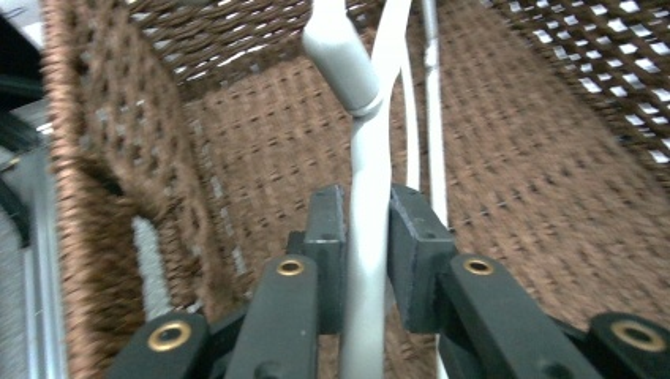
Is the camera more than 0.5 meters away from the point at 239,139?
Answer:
No.
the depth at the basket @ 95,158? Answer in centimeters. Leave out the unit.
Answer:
11.7
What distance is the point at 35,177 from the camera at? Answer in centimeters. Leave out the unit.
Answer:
99.5
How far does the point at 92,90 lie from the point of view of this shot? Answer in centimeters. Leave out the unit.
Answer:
13.4
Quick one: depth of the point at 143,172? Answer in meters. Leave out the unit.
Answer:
0.146
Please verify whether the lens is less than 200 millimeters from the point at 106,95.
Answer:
Yes.
